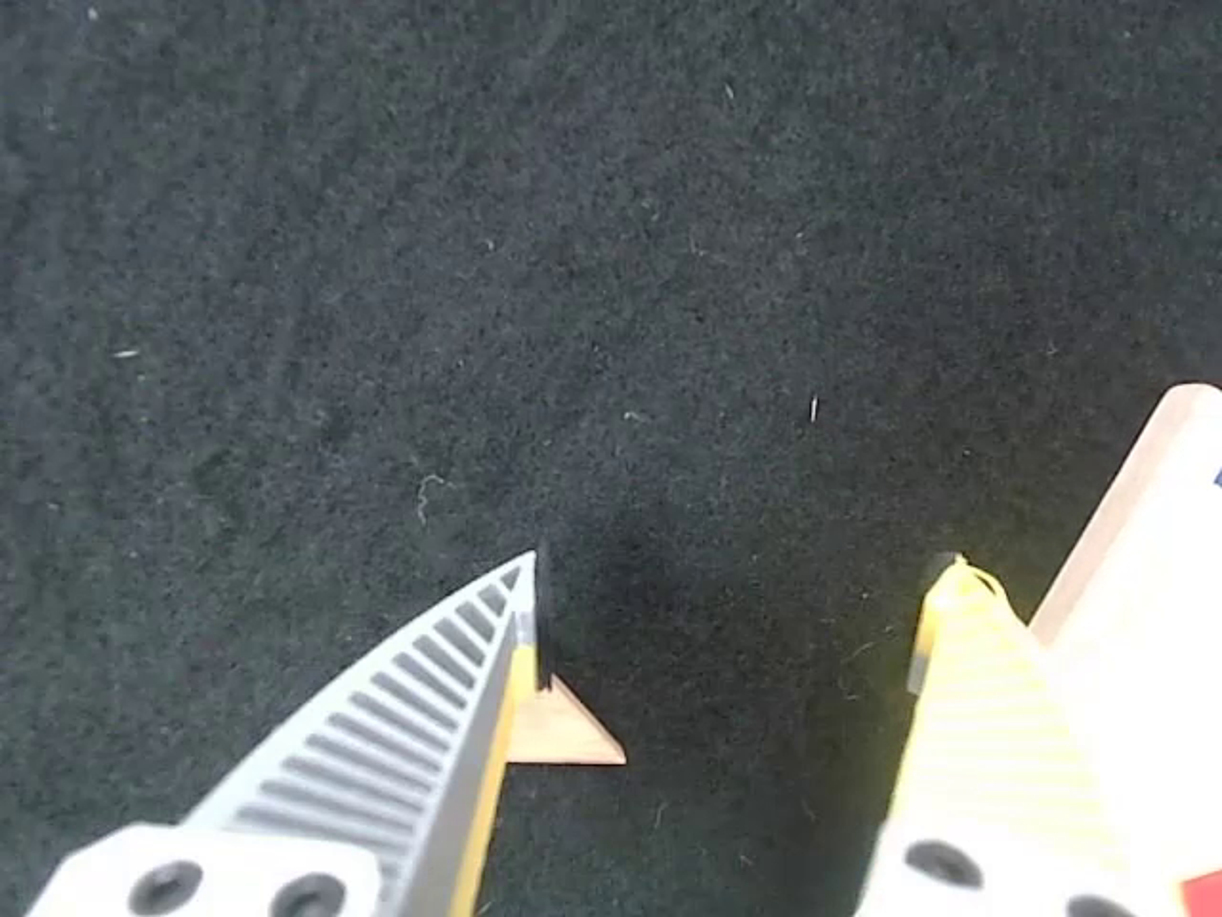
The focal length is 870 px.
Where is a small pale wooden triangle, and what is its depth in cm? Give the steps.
Location: (558, 730)
Opposite edges: (567, 686), (567, 763)
Size in pixels = 763 - 686 = 77 px
Actual size ≈ 1.3 cm
Depth = focal length × actual size / size in pixels = 870 × 1.3 / 77 = 14.7 cm
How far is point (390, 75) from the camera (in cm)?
14.1
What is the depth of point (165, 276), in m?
0.138
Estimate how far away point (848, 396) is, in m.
0.151
